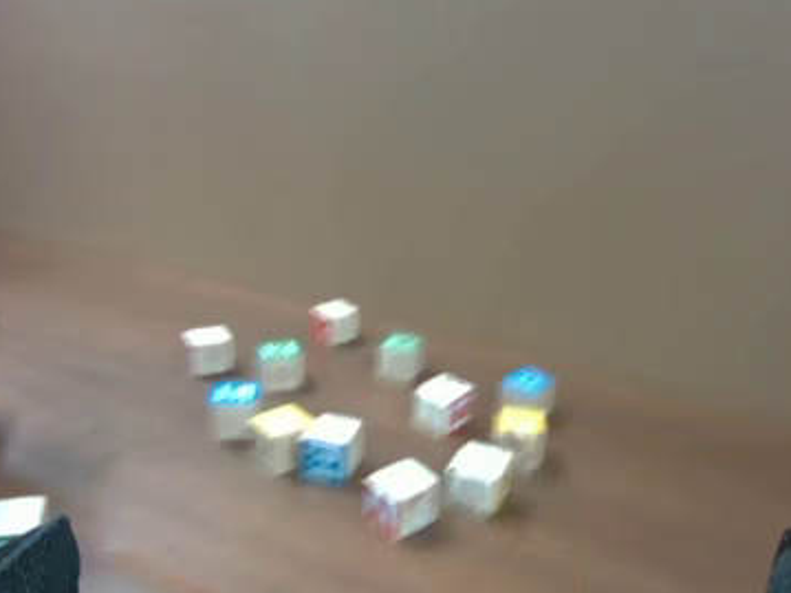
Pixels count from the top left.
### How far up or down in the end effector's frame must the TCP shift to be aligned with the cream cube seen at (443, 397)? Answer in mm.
down by 206 mm

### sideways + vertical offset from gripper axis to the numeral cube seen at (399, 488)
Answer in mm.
left by 16 mm, then down by 194 mm

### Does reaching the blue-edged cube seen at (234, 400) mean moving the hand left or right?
left

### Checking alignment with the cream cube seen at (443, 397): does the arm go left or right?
right

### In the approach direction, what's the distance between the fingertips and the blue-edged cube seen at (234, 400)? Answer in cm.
34.1 cm

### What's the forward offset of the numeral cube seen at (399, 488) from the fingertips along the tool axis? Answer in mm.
253 mm

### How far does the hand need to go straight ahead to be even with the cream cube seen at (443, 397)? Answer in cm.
36.7 cm

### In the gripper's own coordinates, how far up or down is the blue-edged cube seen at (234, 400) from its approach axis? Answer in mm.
down by 192 mm

